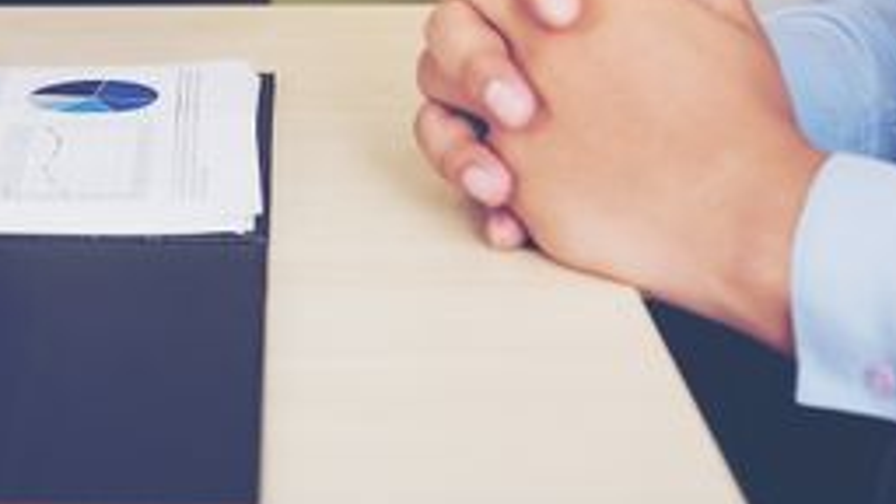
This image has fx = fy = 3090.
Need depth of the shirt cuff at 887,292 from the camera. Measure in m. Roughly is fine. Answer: 0.99 meters.
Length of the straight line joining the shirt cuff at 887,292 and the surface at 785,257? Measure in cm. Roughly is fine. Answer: 4 centimeters.
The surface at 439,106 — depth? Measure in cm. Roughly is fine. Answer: 111 centimeters.
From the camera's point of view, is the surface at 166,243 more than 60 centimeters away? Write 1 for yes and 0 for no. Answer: 1
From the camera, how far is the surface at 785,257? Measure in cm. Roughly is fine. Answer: 101 centimeters.
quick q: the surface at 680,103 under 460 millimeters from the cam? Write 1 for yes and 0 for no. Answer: 0
